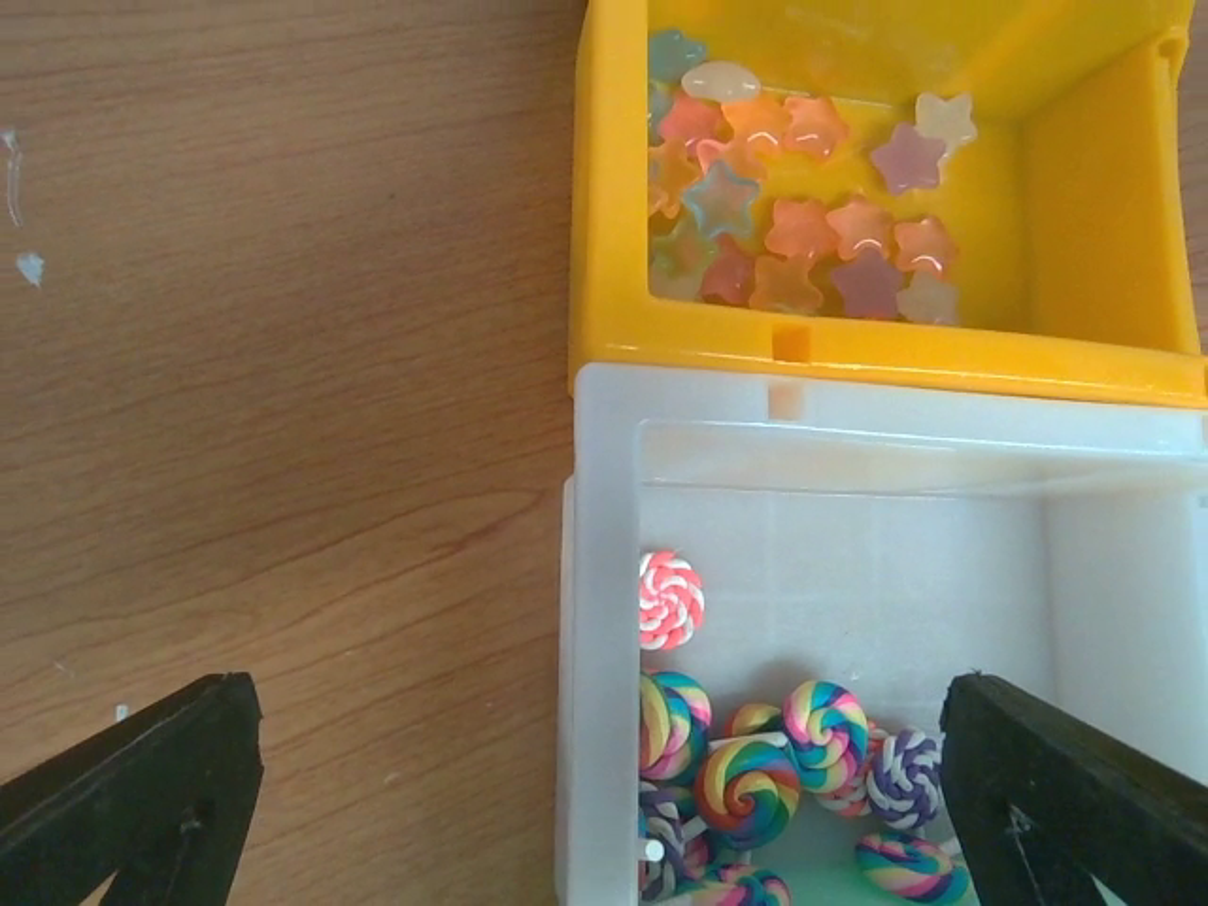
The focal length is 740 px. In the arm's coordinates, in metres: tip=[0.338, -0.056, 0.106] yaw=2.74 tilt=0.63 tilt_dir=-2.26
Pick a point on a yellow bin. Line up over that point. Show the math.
Yellow bin: pixel (1059, 206)
Going straight down, the gripper lands at: (578, 701)
Error right in the image ≈ 0.155 m
Error up in the image ≈ 0.129 m
Image right, in the arm's axes = (cos(yaw), sin(yaw)) = (cos(2.74), sin(2.74)) = (-0.920, 0.391)
Image up, in the arm's axes = (-sin(yaw), cos(yaw)) = (-0.391, -0.920)
Move = error right × image right + error up × image up = 0.155 × (-0.920, 0.391) + 0.129 × (-0.391, -0.920) = (-0.193, -0.058) m
Target = tip + move = (0.338, -0.056) + (-0.193, -0.058) = (0.145, -0.114) m
Length of the move = √((-0.193)² + (-0.058)²) = 0.202 m
Lined up before moving (within 0.02 m)? 0.202 ≥ 0.02, so no
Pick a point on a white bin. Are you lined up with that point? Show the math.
White bin: pixel (888, 542)
Going straight down, the gripper lands at: (578, 701)
Error right in the image ≈ 0.101 m
Error up in the image ≈ 0.029 m
Image right, in the arm's axes = (cos(yaw), sin(yaw)) = (cos(2.74), sin(2.74)) = (-0.920, 0.391)
Image up, in the arm's axes = (-sin(yaw), cos(yaw)) = (-0.391, -0.920)
Move = error right × image right + error up × image up = 0.101 × (-0.920, 0.391) + 0.029 × (-0.391, -0.920) = (-0.104, 0.013) m
Target = tip + move = (0.338, -0.056) + (-0.104, 0.013) = (0.234, -0.043) m
Length of the move = √((-0.104)² + 0.013²) = 0.105 m
Lined up (within 0.02 m)? 0.105 ≥ 0.02, so no
